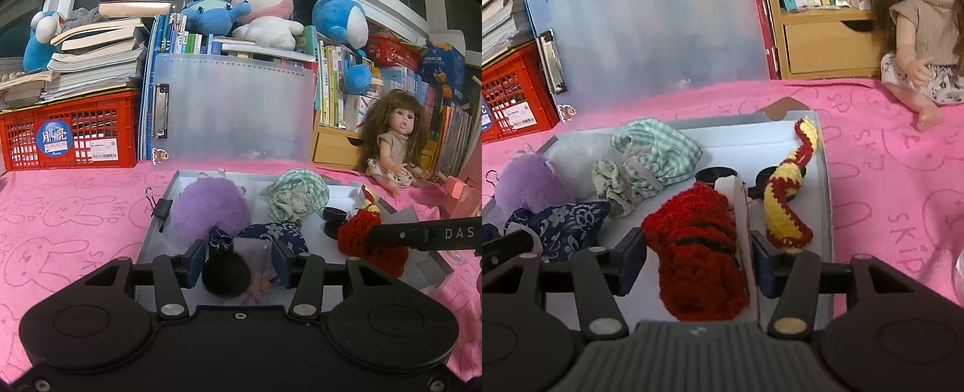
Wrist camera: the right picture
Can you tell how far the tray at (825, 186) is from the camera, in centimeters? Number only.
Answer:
20.2
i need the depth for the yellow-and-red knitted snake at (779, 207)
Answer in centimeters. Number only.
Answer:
19.8
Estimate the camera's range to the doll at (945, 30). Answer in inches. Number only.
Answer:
10.1
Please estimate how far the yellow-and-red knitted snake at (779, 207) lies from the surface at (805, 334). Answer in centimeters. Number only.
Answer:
14.2
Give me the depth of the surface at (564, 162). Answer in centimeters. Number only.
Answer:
26.6
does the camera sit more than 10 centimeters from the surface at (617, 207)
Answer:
Yes
